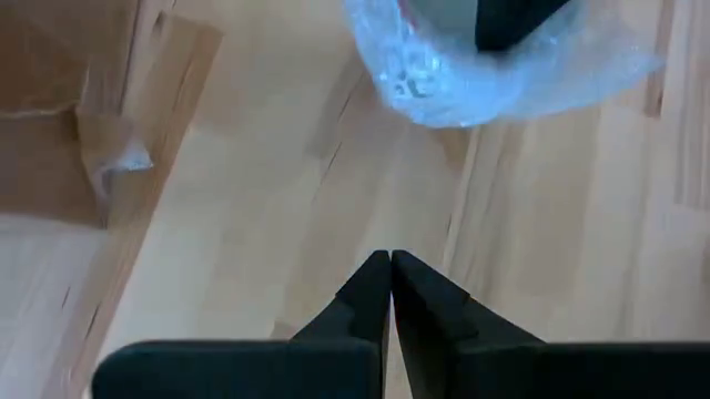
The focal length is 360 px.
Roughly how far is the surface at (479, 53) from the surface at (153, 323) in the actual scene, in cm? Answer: 23.5 centimeters
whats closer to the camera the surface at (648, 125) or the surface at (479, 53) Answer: The surface at (479, 53)
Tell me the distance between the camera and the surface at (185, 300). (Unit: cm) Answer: 22.2 centimeters
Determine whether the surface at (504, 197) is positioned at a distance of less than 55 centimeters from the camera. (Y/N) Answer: Y
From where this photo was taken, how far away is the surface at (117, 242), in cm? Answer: 22.3 centimeters
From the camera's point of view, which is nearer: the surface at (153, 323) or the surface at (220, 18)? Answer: The surface at (153, 323)
